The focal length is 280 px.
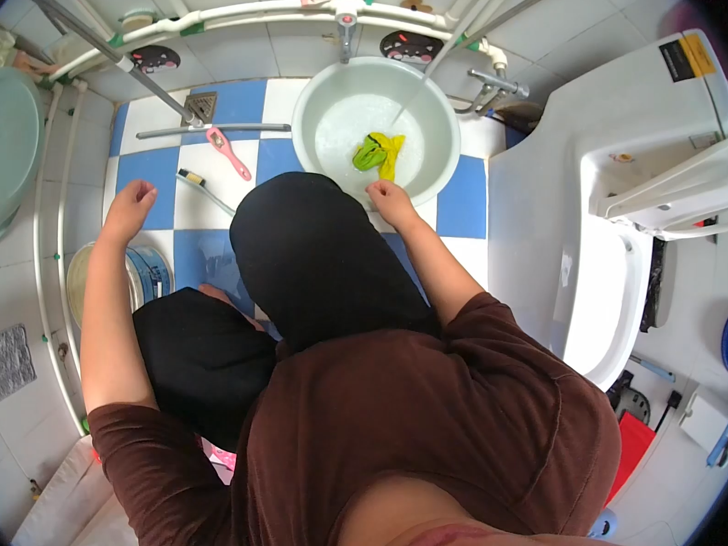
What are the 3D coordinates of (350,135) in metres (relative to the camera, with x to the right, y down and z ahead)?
(-0.032, -0.363, 0.689)

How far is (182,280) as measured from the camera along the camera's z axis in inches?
26.72

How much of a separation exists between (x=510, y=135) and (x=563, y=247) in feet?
1.611

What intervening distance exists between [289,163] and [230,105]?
26.7 centimetres

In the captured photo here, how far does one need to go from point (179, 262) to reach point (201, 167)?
0.900 ft

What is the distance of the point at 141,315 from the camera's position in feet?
0.995

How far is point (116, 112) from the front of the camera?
1.749 feet

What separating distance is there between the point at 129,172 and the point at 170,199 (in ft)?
0.649

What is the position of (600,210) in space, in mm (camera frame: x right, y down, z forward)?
(421, -107, 360)

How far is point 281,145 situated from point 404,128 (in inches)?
13.27

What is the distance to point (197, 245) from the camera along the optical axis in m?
0.687

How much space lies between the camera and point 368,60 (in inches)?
21.65

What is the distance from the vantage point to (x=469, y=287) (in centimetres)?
41.7

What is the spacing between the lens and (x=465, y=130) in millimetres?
737

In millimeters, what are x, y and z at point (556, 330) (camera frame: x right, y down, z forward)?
(410, 122, 492)

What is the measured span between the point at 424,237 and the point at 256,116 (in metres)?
0.579

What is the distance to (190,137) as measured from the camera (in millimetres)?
621

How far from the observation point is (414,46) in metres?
0.484
